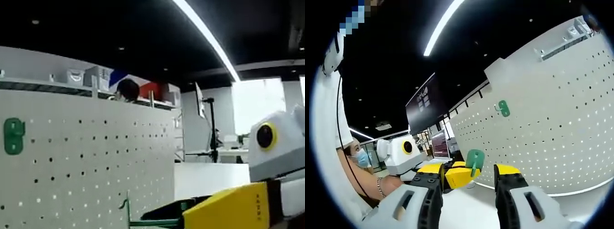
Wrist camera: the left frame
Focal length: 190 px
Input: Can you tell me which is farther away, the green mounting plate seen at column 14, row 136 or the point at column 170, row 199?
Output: point at column 170, row 199
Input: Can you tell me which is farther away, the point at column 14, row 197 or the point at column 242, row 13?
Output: point at column 242, row 13
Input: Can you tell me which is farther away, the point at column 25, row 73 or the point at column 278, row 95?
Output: point at column 278, row 95
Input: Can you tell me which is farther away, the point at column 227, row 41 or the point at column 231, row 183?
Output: point at column 227, row 41
